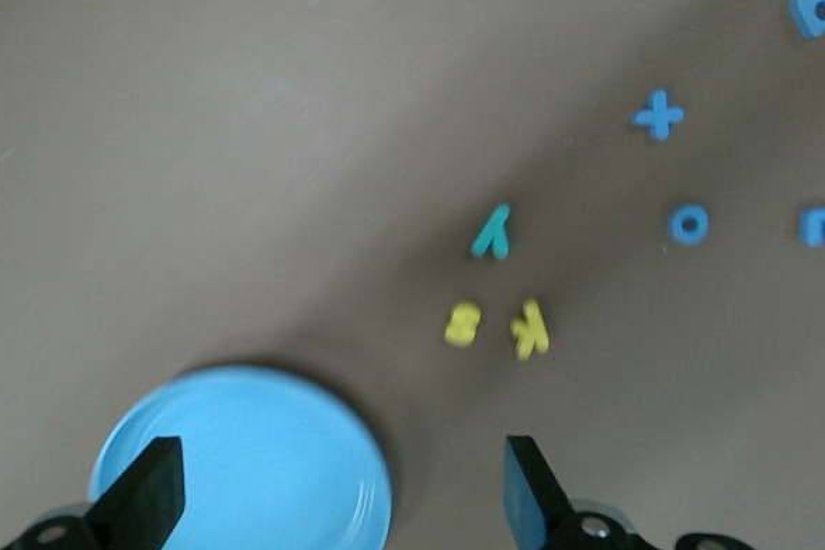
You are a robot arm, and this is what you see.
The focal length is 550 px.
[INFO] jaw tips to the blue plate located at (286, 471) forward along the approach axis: 20 centimeters
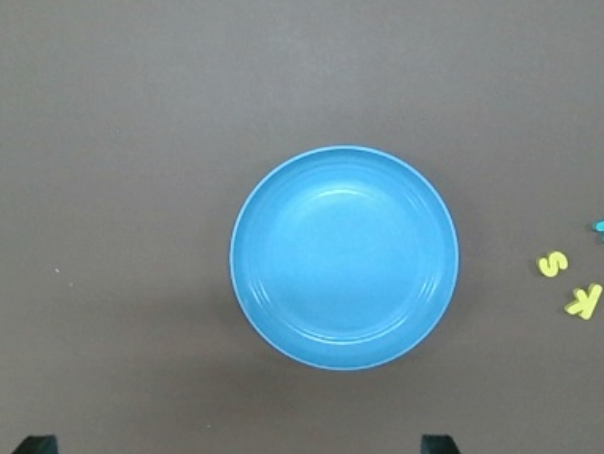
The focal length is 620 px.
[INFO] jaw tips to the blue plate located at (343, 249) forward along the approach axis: 39 centimeters
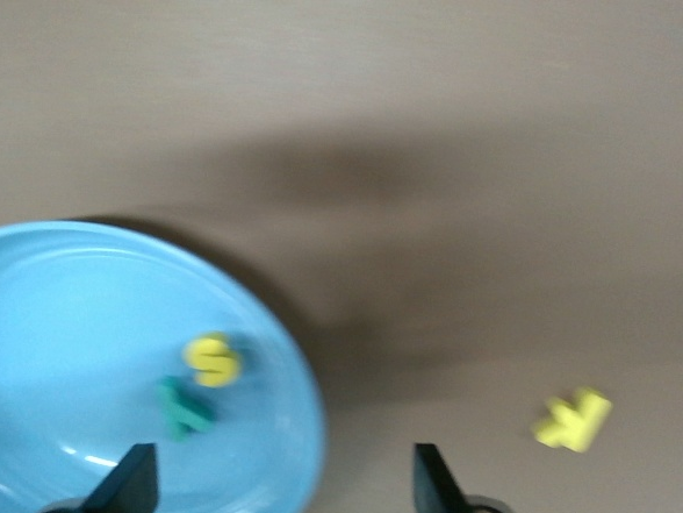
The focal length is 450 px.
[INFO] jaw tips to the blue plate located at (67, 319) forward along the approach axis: 4 centimeters
